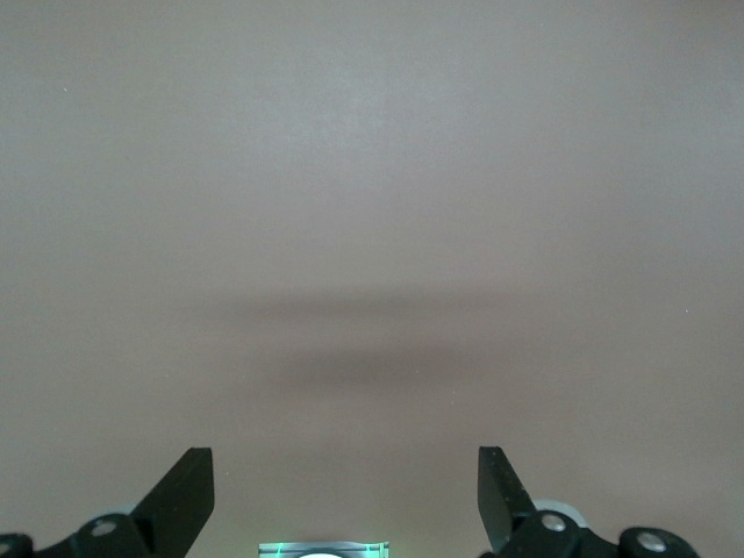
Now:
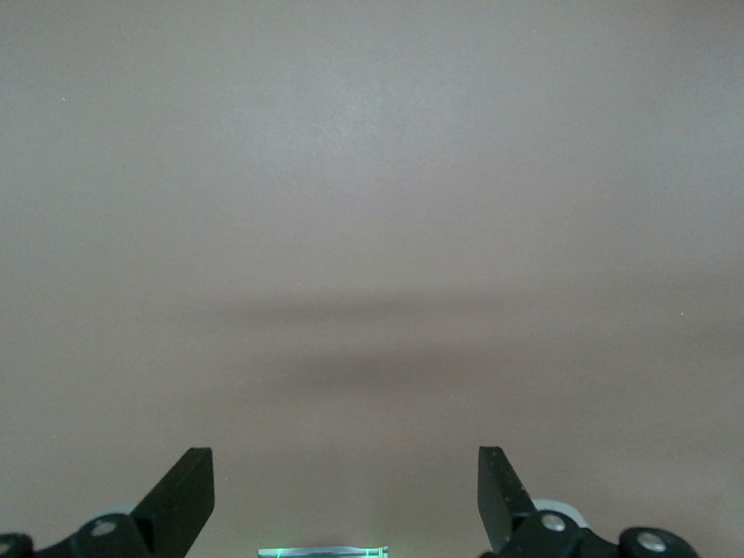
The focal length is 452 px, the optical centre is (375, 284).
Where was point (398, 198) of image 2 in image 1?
[402, 192]
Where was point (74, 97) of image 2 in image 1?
[76, 87]
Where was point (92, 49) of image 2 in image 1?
[94, 38]
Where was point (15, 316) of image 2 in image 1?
[16, 309]
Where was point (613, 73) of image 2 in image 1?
[621, 67]
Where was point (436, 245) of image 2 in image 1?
[440, 240]
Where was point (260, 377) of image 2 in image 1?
[262, 371]
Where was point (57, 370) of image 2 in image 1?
[58, 363]
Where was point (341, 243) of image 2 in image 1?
[344, 237]
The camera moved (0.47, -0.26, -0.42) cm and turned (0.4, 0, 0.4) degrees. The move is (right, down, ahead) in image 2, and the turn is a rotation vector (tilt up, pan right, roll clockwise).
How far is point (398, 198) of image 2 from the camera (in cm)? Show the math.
Same point in image 1: (402, 192)
Lens distortion: small
Corrected for the turn = (402, 192) rotated by (-0.4, 0, -0.4) degrees = (401, 195)
Shift in x = 401 − 398 = 3 px, too small to triangulate
Depth by eye ≈ 56.9 cm
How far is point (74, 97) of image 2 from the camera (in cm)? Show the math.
Same point in image 1: (76, 87)
Lens distortion: small
Corrected for the turn = (76, 87) rotated by (-0.4, 0, -0.4) degrees = (76, 93)
Shift in y = 93 − 97 = -4 px, too small to triangulate
Depth by eye ≈ 53.0 cm
